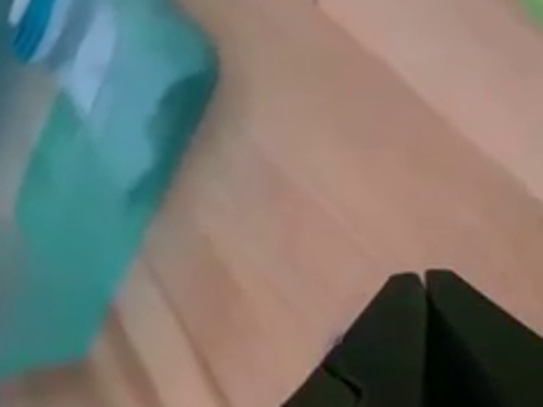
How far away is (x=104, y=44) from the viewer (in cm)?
45.8

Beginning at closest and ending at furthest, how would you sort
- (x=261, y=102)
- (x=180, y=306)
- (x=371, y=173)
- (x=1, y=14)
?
(x=371, y=173) < (x=261, y=102) < (x=180, y=306) < (x=1, y=14)

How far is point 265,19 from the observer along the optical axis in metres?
0.388

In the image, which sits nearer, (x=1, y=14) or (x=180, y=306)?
(x=180, y=306)

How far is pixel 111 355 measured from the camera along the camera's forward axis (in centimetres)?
48.1

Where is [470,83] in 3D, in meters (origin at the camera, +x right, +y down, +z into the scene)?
(0.078, -0.047, 0.286)

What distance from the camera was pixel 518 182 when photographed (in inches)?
10.45

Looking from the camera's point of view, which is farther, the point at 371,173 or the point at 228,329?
the point at 228,329

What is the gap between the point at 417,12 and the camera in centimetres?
30.9

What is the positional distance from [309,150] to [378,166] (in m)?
0.045

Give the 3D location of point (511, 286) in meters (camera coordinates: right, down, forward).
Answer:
(0.088, 0.030, 0.265)

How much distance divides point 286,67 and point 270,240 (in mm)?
86

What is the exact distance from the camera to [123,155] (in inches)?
16.36

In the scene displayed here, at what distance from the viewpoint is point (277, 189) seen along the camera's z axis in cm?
37.0

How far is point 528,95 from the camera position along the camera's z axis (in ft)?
0.870

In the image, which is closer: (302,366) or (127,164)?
(302,366)

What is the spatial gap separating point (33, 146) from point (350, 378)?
0.535 m

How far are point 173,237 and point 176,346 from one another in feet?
0.199

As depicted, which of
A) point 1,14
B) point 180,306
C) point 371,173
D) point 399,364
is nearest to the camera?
point 399,364

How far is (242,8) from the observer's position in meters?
0.403

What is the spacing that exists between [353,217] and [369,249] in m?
0.017

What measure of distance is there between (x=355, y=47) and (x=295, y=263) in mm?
105

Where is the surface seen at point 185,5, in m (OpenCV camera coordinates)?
(-0.050, -0.118, 0.447)
